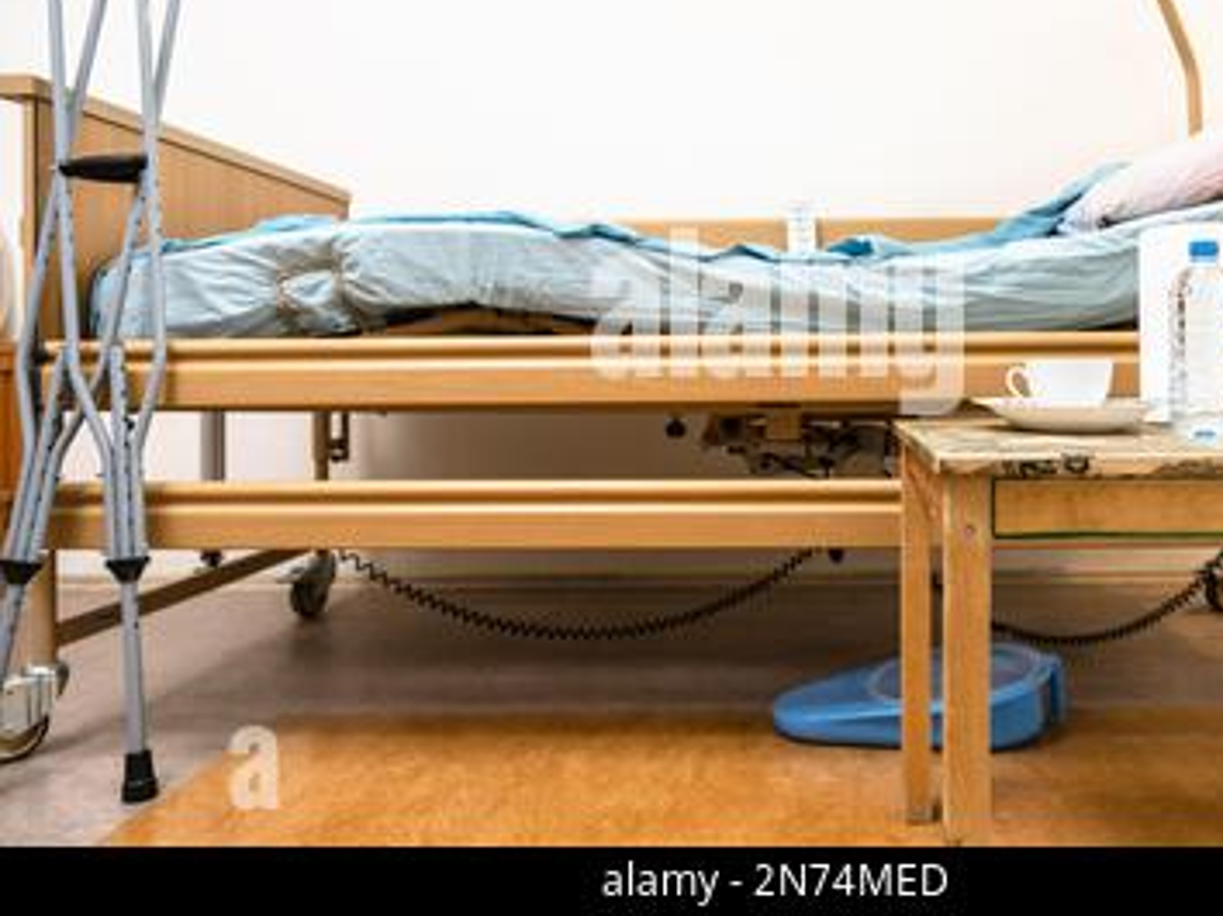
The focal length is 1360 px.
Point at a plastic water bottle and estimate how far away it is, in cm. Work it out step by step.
Pixel: (1203, 347)
Opposite edges: (1203, 440), (1207, 240)
Apparent size = √((1207 - 1203)² + (440 - 240)²) = 200 px
Real size ≈ 20.9 cm
Distance = focal length · real size / apparent size = 1360 · 20.9 / 200 = 142.1 cm
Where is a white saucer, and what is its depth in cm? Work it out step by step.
Pixel: (1069, 416)
Opposite edges: (979, 402), (1141, 419)
Apparent size = √((1141 - 979)² + (419 - 402)²) = 163 px
Real size ≈ 16.8 cm
Distance = focal length · real size / apparent size = 1360 · 16.8 / 163 = 140.2 cm
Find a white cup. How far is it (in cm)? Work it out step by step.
Pixel: (1062, 381)
Opposite edges: (1007, 381), (1110, 381)
Apparent size = 1110 - 1007 = 103 px
Real size ≈ 11.1 cm
Distance = focal length · real size / apparent size = 1360 · 11.1 / 103 = 146.6 cm
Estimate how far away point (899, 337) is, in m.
1.95
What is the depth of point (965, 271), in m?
1.99
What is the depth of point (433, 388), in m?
1.94
